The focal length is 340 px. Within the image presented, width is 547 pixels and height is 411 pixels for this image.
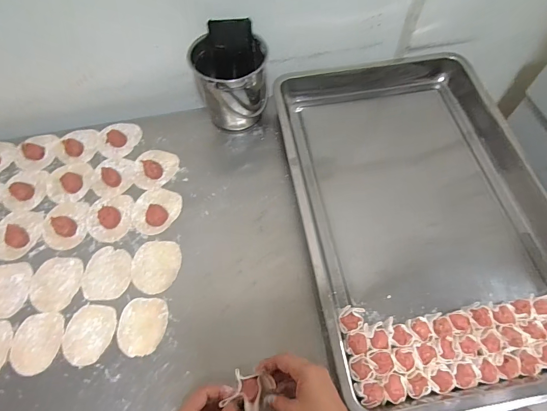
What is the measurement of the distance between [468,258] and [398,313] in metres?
0.153

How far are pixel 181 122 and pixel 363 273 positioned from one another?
1.455ft

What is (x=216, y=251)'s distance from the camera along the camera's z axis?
544 mm

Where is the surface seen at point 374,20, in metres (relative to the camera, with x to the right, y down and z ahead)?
(0.193, -0.354, 0.656)

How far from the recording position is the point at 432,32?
2.161ft

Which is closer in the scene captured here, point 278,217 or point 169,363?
point 169,363

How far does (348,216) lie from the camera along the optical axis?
22.75 inches

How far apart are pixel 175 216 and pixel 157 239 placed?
0.046m

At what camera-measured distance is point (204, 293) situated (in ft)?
1.667

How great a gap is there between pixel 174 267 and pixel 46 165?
321 millimetres

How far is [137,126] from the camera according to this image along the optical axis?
665 mm

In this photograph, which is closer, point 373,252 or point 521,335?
point 521,335

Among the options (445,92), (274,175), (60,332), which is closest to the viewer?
(60,332)

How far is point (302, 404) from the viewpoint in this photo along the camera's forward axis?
36.1 centimetres

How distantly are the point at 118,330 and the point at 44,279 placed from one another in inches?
5.91

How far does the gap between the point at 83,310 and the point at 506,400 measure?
1.897ft

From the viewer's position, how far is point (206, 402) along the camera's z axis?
40.3cm

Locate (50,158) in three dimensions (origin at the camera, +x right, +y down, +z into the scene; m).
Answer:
(-0.409, -0.086, 0.626)

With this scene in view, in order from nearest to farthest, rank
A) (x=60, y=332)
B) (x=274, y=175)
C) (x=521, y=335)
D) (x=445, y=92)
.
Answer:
(x=521, y=335), (x=60, y=332), (x=274, y=175), (x=445, y=92)

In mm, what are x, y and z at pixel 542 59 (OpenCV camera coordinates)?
(600, -325, 763)

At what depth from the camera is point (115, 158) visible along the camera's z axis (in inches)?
24.88

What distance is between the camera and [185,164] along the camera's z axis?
623 millimetres

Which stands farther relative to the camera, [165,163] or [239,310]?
[165,163]
